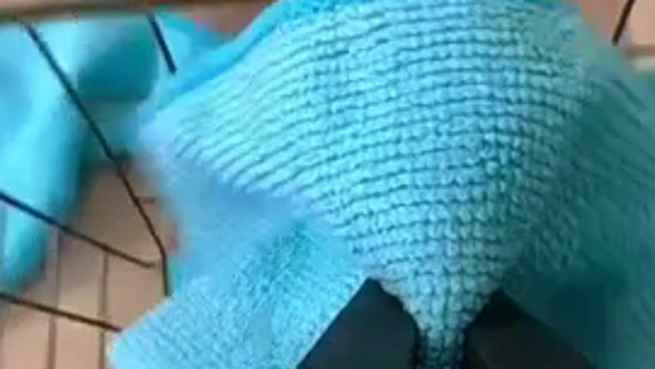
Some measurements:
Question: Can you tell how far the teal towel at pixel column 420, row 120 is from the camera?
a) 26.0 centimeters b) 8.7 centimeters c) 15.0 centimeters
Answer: b)

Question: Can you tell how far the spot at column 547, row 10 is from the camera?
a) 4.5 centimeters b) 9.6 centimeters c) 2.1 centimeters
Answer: b)

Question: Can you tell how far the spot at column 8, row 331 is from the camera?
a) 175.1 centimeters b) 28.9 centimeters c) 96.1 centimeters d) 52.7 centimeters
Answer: b)

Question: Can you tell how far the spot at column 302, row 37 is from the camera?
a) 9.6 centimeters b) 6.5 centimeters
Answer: a)

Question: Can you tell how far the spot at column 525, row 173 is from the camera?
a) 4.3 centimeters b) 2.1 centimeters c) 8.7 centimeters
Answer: c)

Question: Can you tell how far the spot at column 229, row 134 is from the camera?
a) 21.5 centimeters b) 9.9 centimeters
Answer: b)

